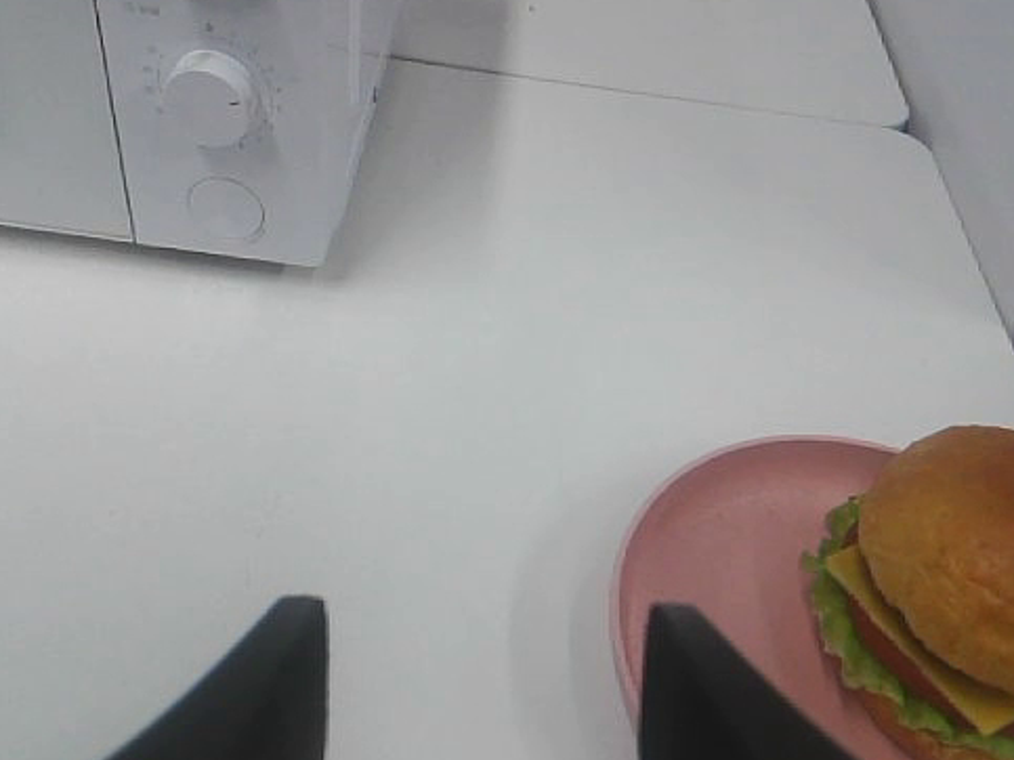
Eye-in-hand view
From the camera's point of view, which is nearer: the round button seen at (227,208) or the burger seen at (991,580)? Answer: burger
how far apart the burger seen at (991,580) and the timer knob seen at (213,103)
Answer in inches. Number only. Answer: 13.5
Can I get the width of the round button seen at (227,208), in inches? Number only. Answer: 1.4
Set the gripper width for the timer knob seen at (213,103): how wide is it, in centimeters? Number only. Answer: 3.7
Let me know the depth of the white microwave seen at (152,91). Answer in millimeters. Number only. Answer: 450
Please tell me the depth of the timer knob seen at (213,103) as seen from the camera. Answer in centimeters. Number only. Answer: 43.6
